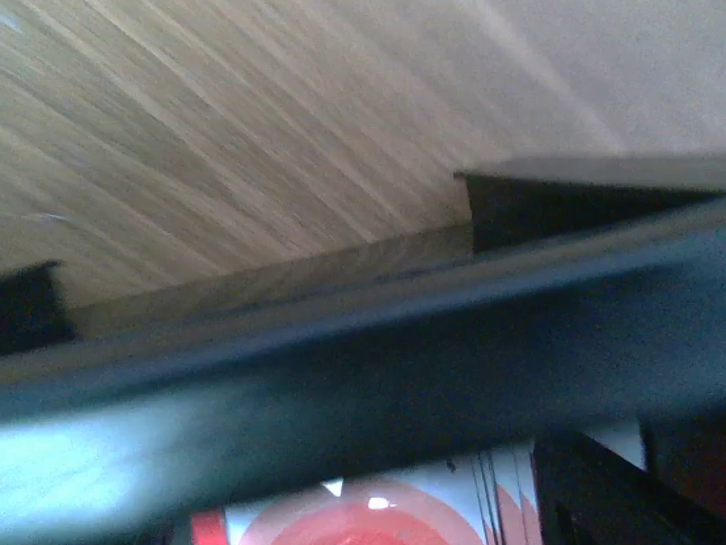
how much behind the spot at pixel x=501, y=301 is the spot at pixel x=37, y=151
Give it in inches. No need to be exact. Roughly 2 inches
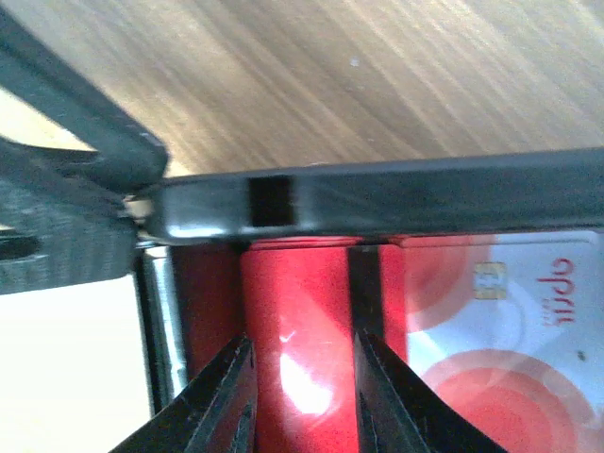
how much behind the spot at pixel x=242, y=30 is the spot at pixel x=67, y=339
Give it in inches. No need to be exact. Roughly 1 inch
